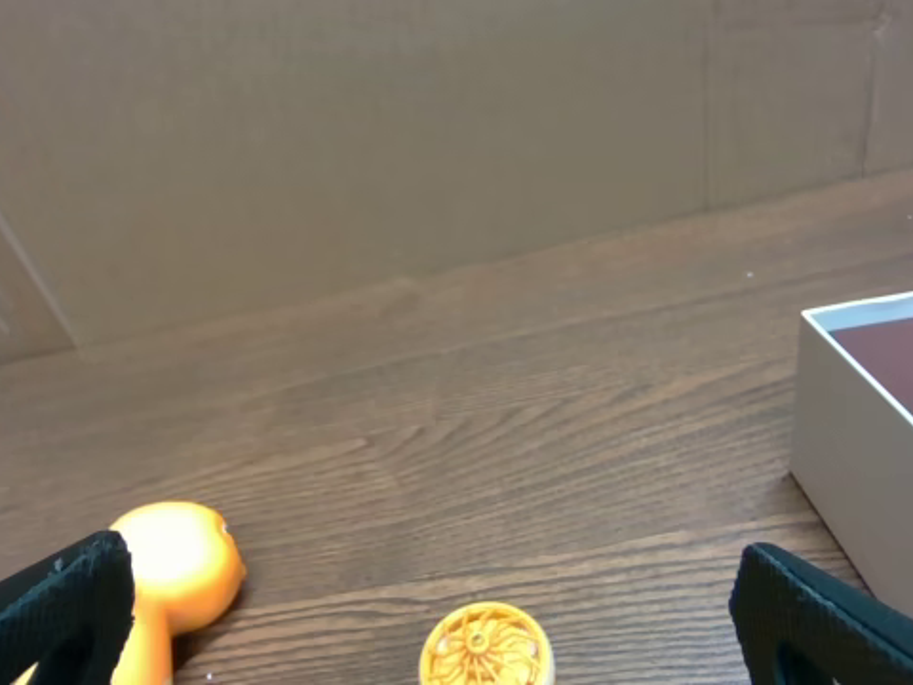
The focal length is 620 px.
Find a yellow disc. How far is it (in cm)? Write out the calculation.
Position in the image: (487, 644)
Edge pixels: (425, 643), (548, 643)
Size in the image = 548 - 425 = 123 px
Actual size ~ 4.8 cm
Depth = focal length * actual size / size in the image = 620 * 4.8 / 123 = 24.2 cm
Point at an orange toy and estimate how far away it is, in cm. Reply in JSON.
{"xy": [189, 569], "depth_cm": 28.2}
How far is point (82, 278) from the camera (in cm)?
60.7
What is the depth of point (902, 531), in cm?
20.8
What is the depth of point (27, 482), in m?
0.46
